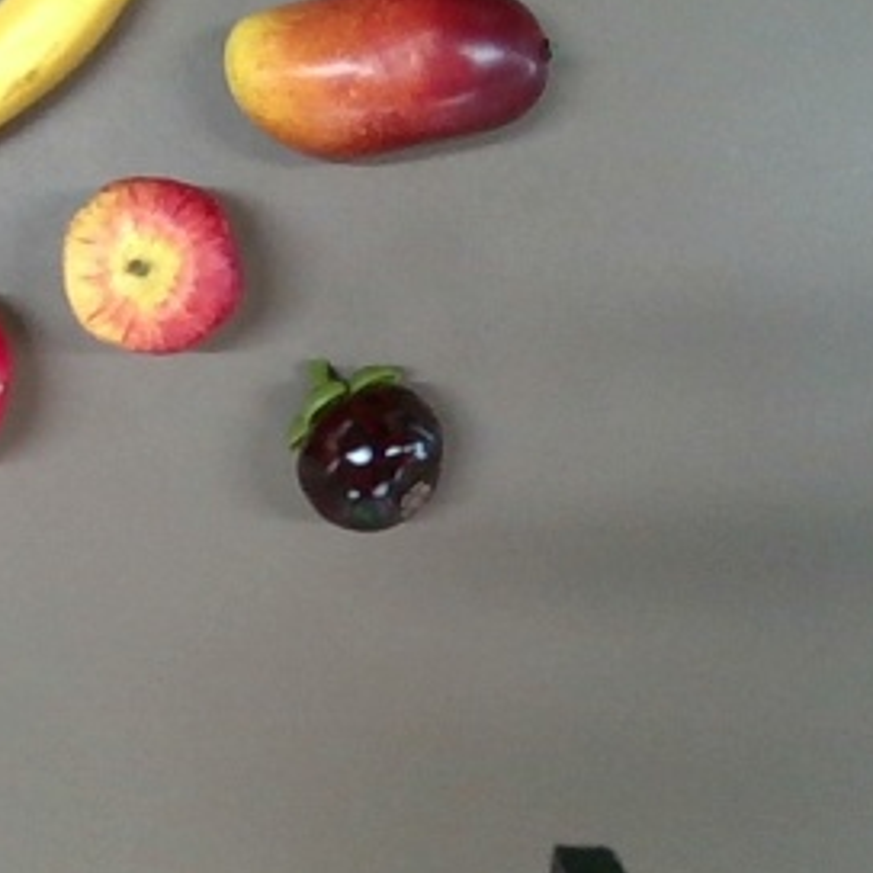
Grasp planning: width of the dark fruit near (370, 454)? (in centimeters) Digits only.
5.7
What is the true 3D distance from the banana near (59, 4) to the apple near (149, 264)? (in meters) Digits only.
0.107
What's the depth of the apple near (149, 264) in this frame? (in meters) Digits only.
0.463
